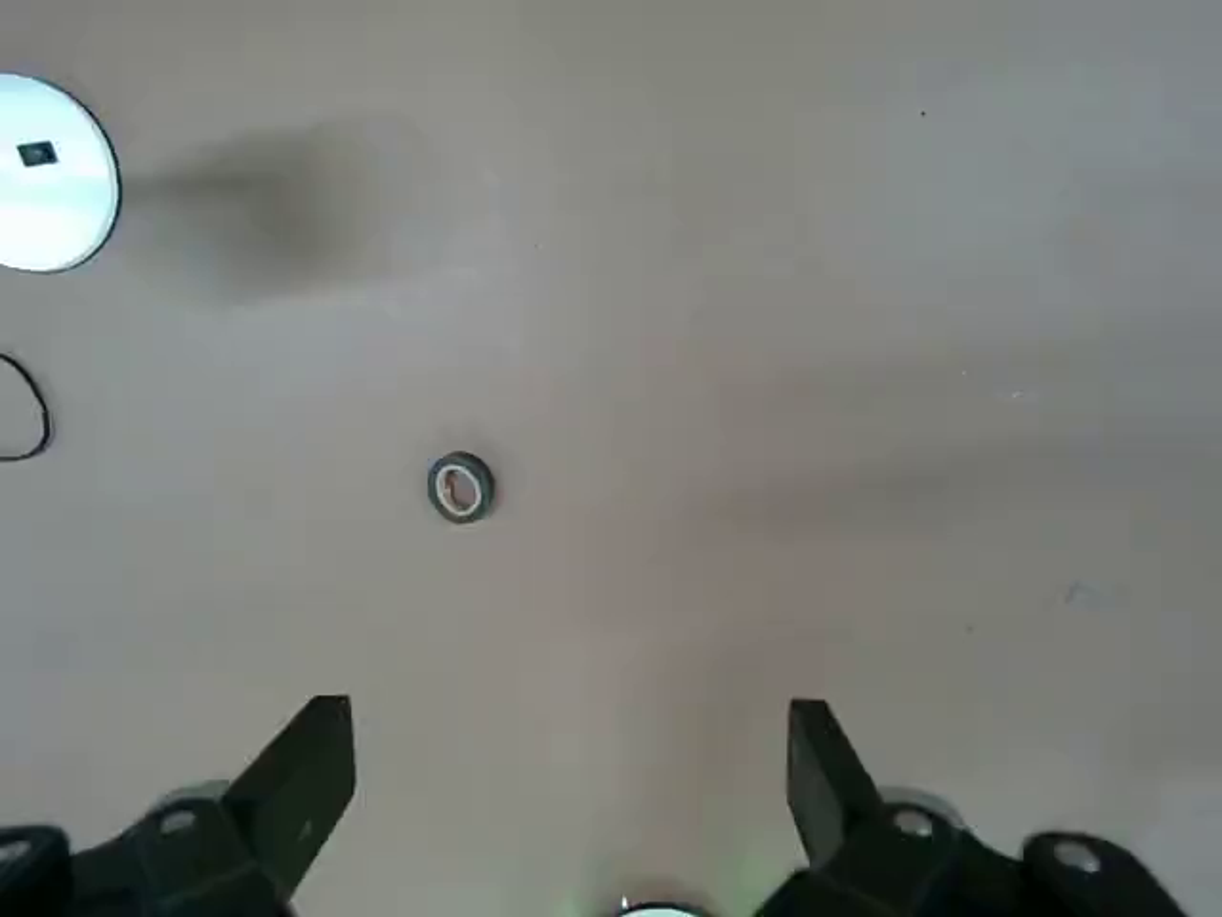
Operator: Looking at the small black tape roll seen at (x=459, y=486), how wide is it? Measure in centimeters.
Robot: 5
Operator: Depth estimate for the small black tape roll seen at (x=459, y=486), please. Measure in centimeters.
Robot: 59
